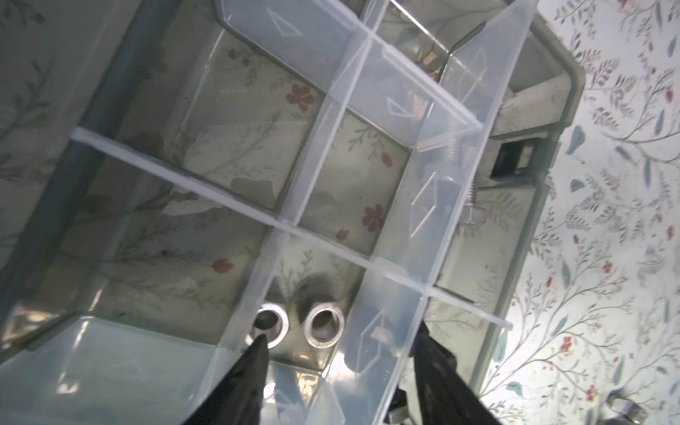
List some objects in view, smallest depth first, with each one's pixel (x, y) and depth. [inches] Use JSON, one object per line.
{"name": "clear plastic organizer box", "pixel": [111, 372], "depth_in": 4.5}
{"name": "metal nut", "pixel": [272, 320], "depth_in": 5.2}
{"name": "metal nut", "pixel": [324, 324], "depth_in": 5.8}
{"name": "metal bolt", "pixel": [471, 214], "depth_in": 5.9}

